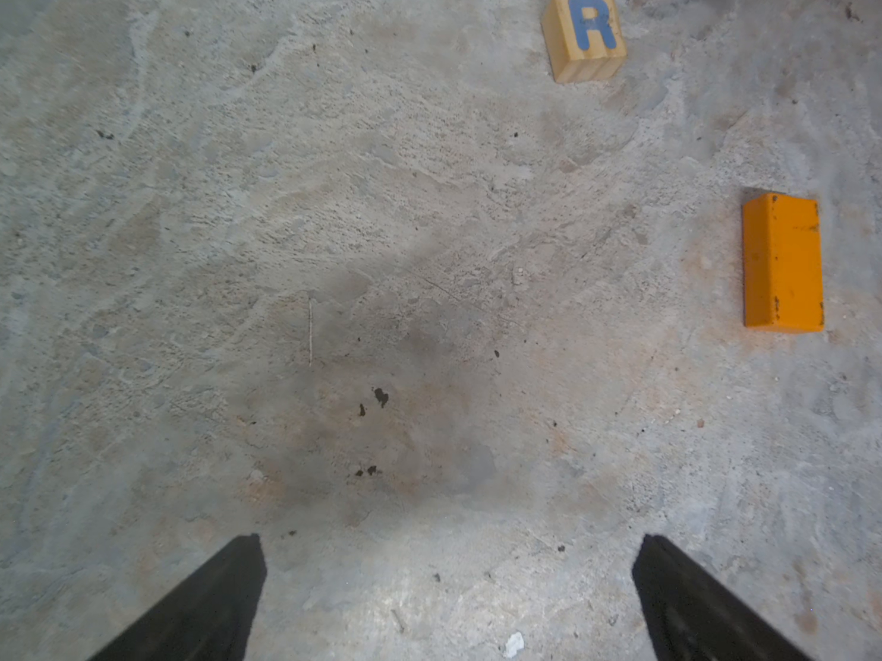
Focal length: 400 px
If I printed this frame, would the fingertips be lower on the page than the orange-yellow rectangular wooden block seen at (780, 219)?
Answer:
yes
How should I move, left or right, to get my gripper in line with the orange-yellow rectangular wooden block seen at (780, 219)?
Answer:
right
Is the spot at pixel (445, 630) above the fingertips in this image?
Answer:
no
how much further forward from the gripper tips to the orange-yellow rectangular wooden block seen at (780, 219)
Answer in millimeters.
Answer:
~120mm
